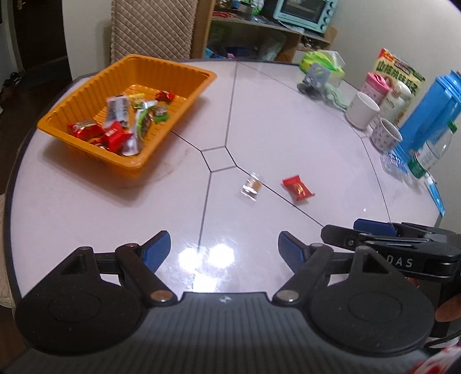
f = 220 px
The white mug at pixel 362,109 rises 0.086 metres from the table.
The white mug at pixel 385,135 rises 0.071 metres from the table.
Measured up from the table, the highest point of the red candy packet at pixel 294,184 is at 0.018 metres.
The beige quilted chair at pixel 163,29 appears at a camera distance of 0.856 metres.
